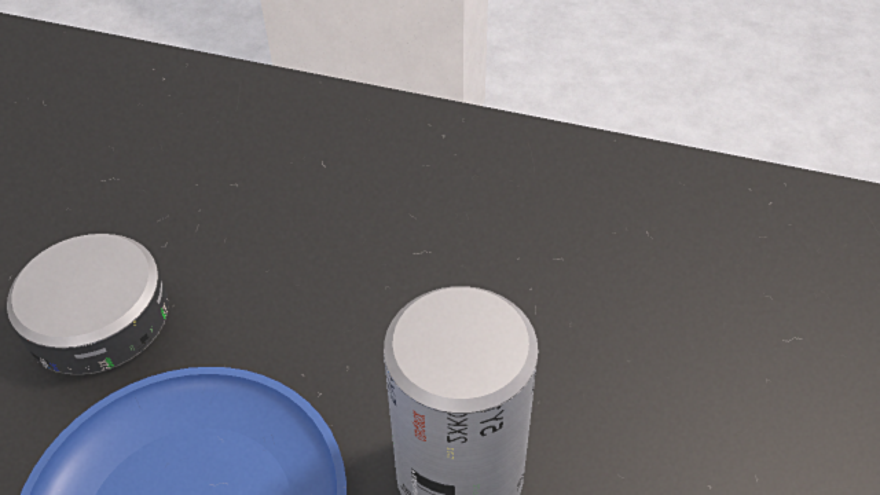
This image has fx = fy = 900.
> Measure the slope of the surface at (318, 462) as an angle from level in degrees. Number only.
31
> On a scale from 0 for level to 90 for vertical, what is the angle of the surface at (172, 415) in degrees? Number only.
20
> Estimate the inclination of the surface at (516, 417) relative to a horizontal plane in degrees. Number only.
90
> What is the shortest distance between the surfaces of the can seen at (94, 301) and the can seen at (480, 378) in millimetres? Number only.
166
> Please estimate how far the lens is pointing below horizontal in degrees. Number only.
48
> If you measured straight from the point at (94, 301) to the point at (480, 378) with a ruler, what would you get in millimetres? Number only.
257
